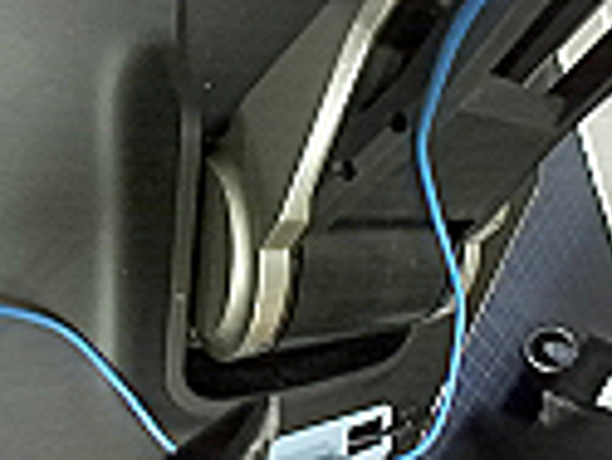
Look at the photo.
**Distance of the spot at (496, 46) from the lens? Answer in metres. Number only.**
0.144

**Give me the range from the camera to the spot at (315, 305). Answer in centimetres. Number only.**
23.3

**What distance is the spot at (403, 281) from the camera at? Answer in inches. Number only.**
10.4

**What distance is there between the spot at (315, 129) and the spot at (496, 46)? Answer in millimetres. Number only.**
77

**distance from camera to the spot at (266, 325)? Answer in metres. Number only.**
0.223

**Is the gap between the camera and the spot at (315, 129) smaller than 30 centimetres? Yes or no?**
yes

